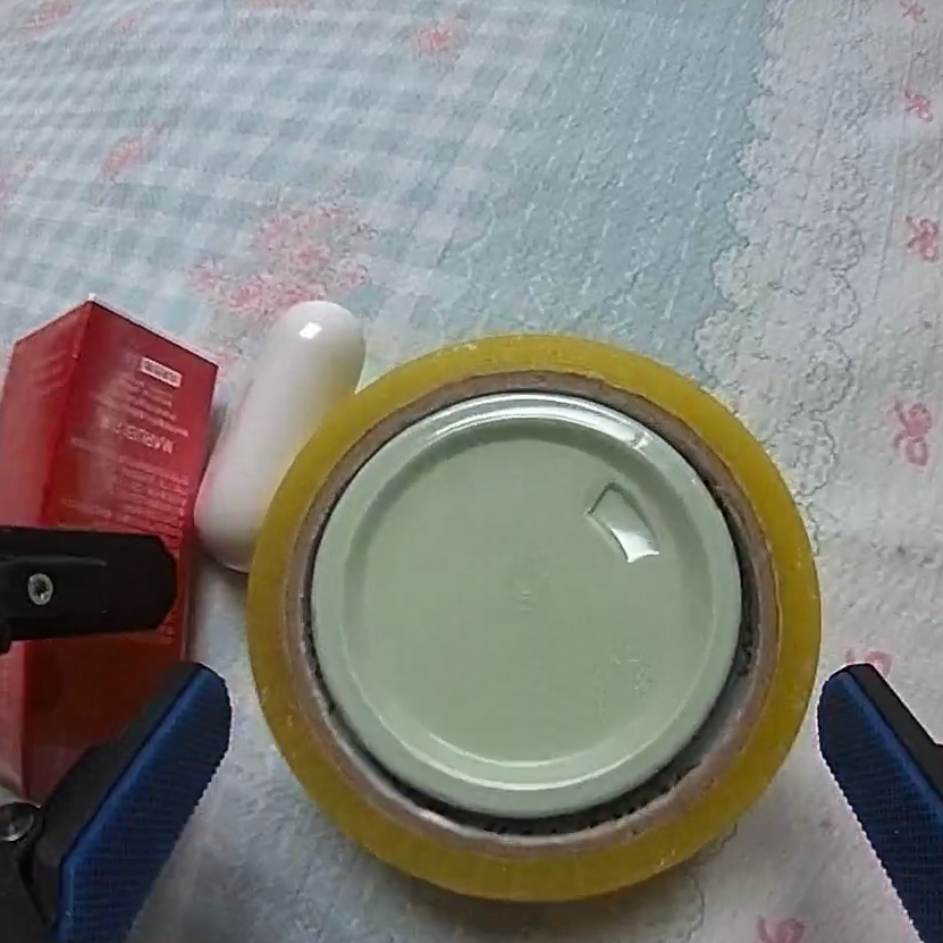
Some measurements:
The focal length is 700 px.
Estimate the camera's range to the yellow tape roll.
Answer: The camera is 9.7 centimetres from the yellow tape roll.
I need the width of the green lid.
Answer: I'd put it at 6.9 centimetres.
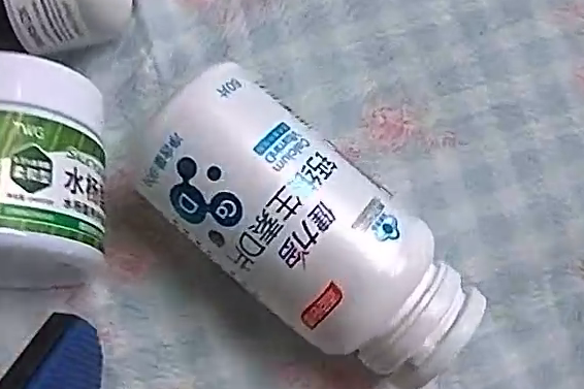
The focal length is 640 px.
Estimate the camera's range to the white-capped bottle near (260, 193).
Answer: The camera is 16.2 centimetres from the white-capped bottle near (260, 193).
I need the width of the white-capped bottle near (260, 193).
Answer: I'd put it at 4.4 centimetres.
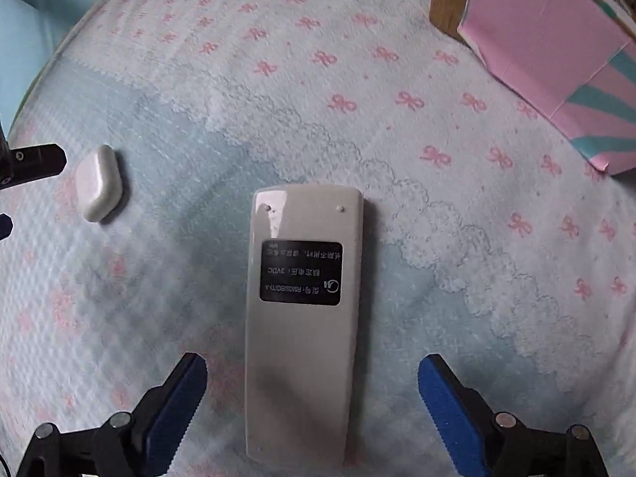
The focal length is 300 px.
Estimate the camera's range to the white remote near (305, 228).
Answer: The camera is 13.7 centimetres from the white remote near (305, 228).
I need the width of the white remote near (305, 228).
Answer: I'd put it at 5.3 centimetres.
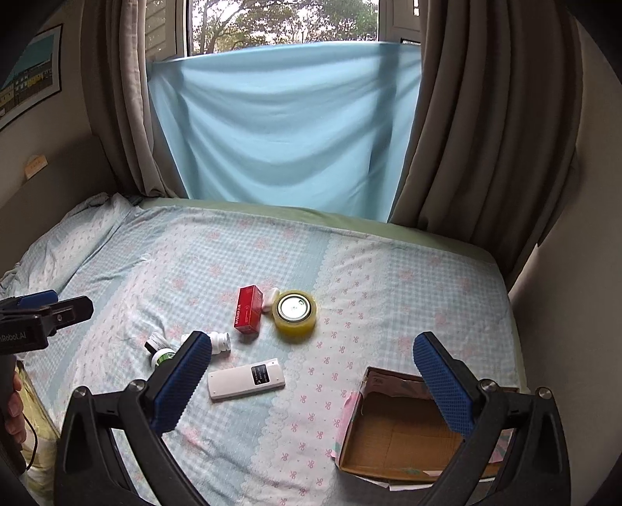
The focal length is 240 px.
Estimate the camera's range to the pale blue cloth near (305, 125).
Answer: The camera is 81.1 centimetres from the pale blue cloth near (305, 125).
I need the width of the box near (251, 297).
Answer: I'd put it at 5.5 centimetres.
